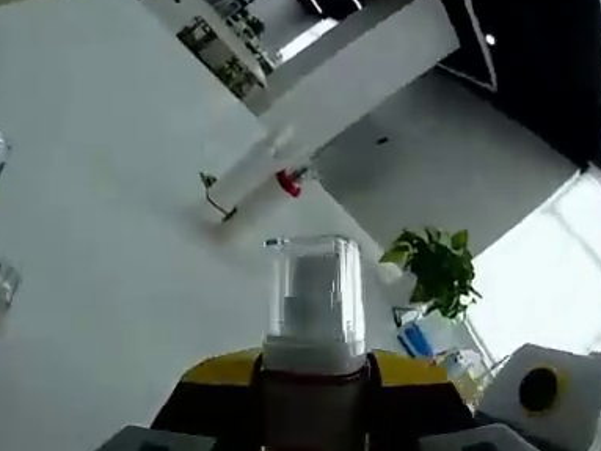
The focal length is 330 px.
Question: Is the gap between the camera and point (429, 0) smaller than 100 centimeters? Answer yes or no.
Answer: No

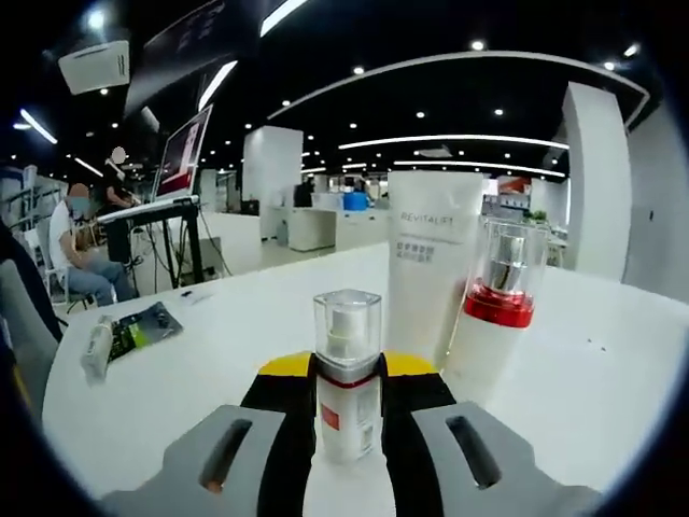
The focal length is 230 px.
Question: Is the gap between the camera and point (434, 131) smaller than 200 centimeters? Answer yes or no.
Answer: No

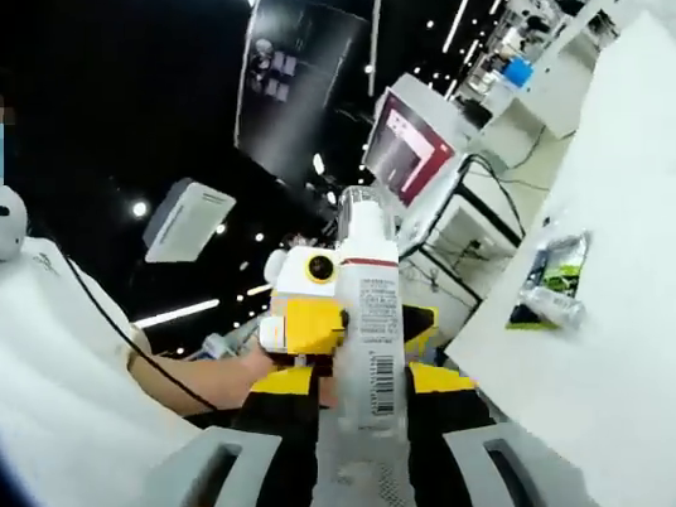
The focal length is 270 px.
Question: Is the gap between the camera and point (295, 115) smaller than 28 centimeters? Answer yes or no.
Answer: No

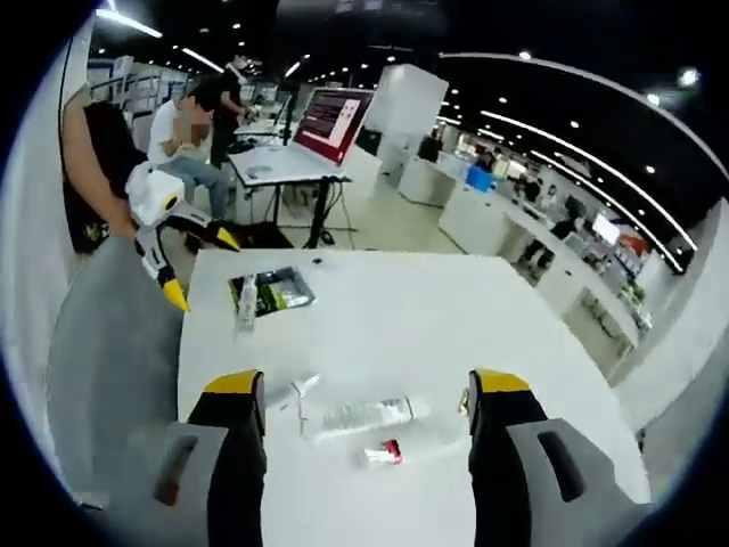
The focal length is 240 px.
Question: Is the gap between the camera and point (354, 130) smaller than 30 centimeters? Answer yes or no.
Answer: No

